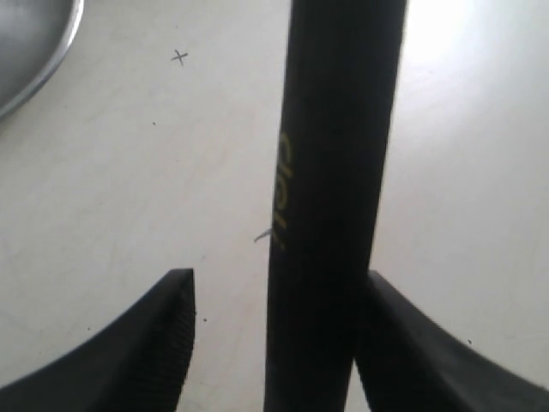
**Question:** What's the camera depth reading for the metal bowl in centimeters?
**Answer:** approximately 19.8 cm

